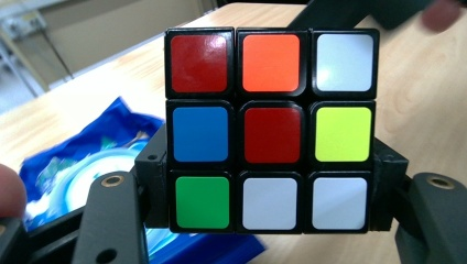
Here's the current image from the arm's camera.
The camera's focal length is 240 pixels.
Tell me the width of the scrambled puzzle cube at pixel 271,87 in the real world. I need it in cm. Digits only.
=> 5.9
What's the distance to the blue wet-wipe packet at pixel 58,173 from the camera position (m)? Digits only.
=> 0.205
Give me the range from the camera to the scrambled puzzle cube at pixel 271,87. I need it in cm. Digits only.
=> 6.6
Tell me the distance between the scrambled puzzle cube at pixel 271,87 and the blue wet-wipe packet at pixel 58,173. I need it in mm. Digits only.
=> 219
